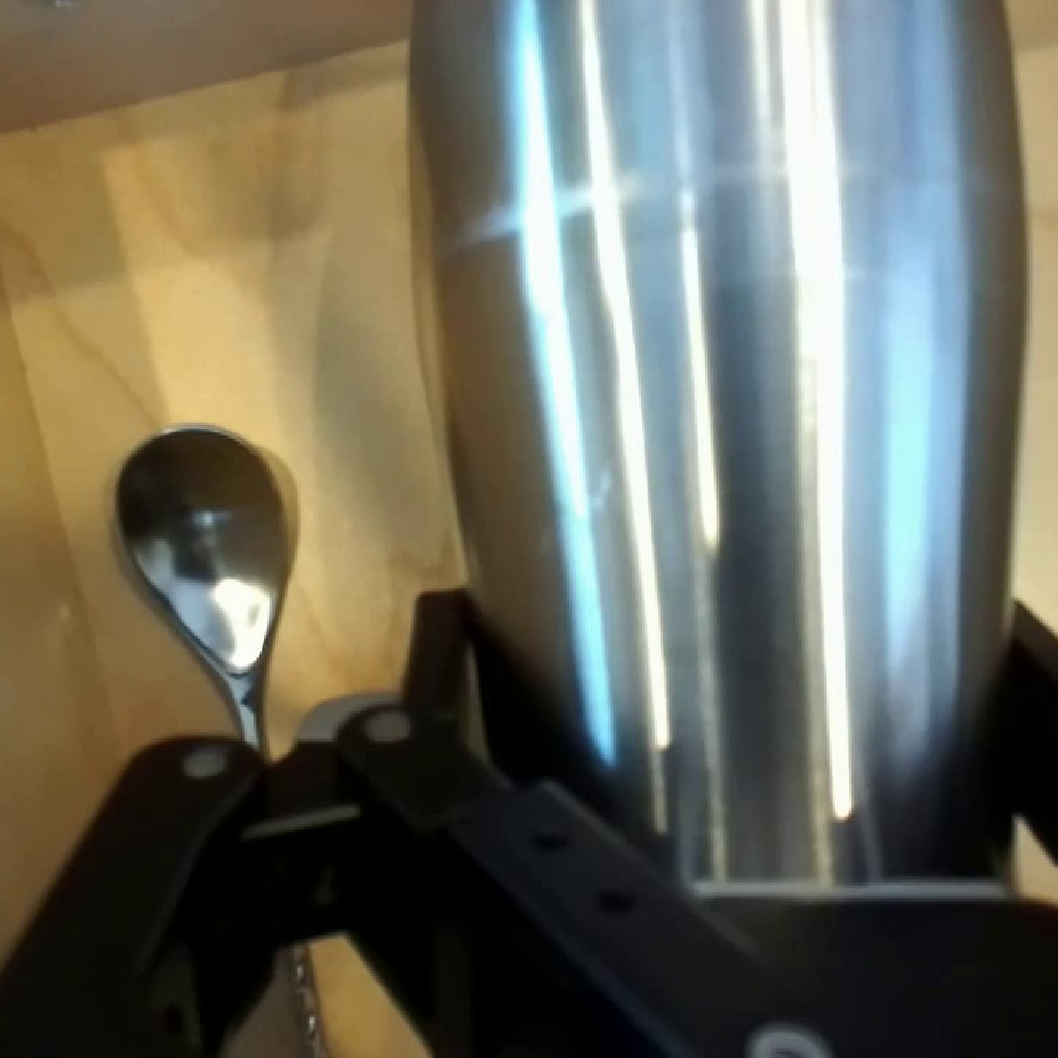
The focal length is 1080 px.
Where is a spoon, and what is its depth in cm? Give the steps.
Pixel: (204, 531)
Edges: (148, 602), (288, 574)
Apparent size = √((288 - 148)² + (602 - 574)²) = 143 px
Real size ≈ 2.3 cm
Depth = focal length × real size / apparent size = 1080 × 2.3 / 143 = 17.4 cm
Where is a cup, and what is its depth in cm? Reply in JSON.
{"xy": [728, 366], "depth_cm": 12.6}
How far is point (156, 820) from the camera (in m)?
0.103
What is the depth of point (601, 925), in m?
0.084
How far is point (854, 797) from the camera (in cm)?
13.2
